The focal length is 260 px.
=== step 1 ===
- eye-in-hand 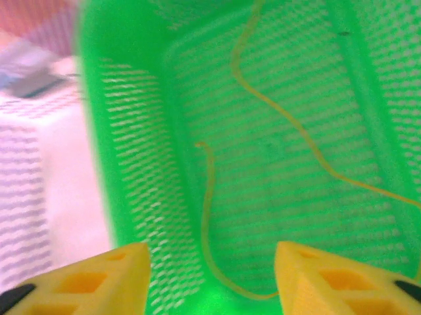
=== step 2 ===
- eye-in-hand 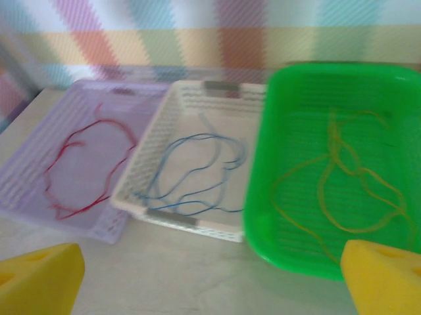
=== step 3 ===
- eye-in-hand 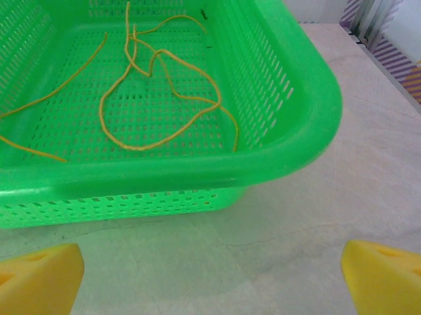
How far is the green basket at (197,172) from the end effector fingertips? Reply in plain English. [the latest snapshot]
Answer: About 3.1 cm.
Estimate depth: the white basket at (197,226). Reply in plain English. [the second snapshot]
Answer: Roughly 34.6 cm from the viewpoint.
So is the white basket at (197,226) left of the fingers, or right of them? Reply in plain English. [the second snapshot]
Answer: Left, as far as I can tell.
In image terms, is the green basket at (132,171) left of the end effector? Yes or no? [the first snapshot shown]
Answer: yes
